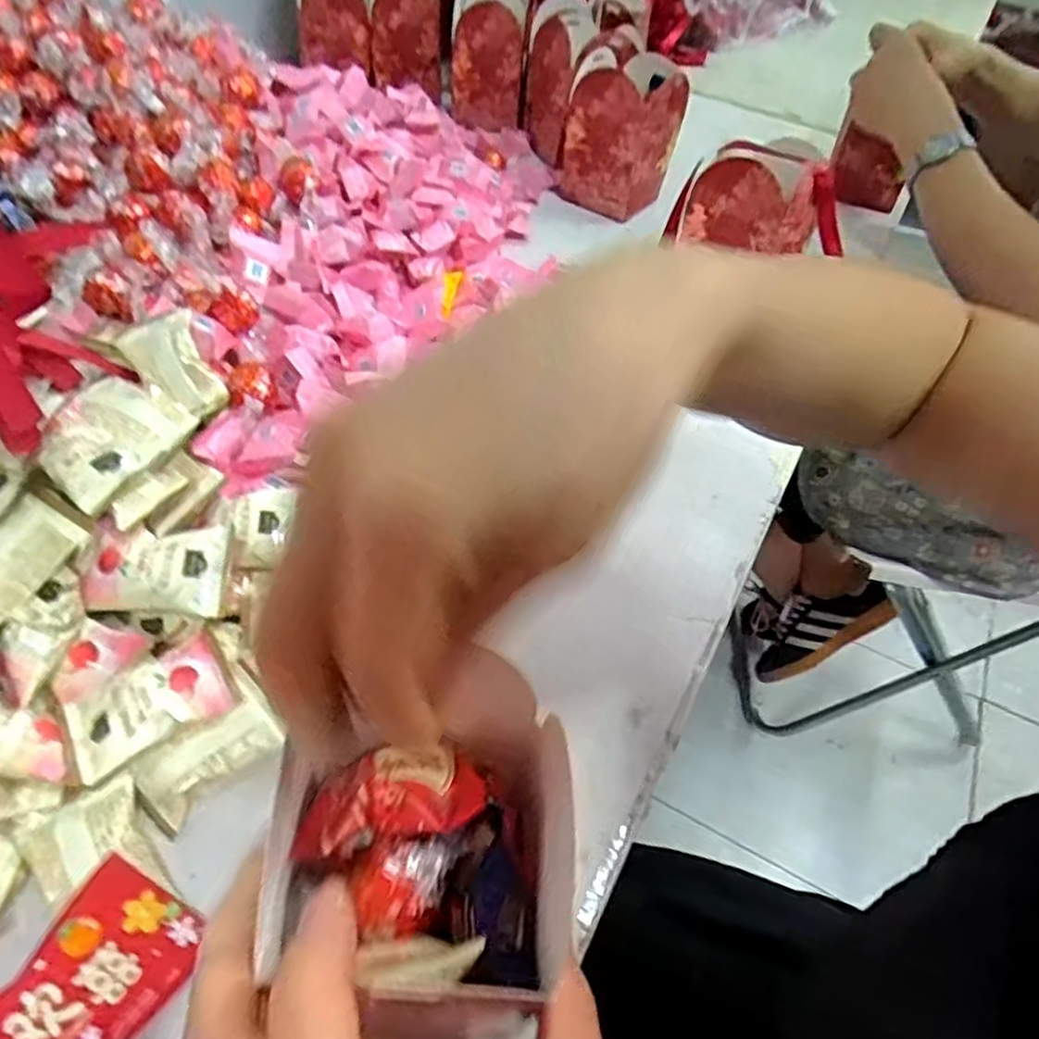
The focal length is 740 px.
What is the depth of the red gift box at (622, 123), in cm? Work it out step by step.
Edge pixels: (644, 51), (594, 213)
True span ≈ 16.2 cm
Apparent span = √((644 - 594)² + (213 - 51)²) = 170 px
Depth = focal length × true span / apparent span = 740 × 16.2 / 170 = 70.5 cm
